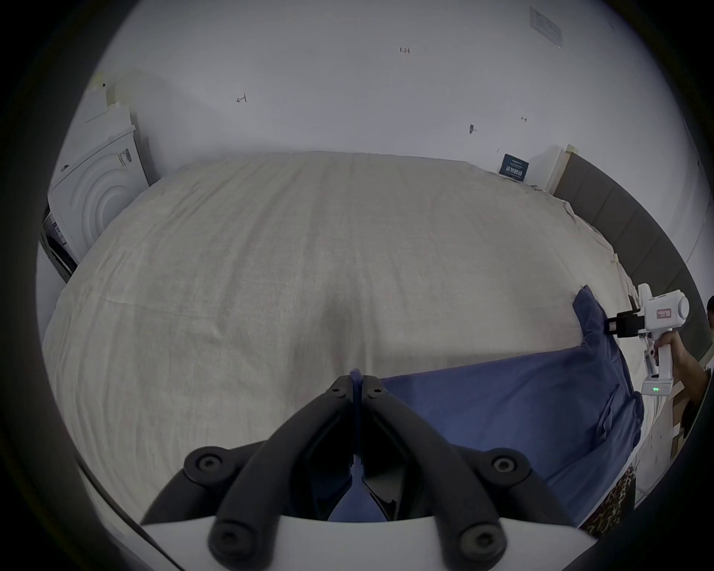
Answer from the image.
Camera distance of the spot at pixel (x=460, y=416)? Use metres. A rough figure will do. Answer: 0.16 m
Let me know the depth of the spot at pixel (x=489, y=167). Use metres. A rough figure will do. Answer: 0.79 m
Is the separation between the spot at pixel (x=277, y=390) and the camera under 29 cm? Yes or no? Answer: Yes
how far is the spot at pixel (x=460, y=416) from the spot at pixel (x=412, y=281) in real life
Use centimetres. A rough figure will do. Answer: 18 cm
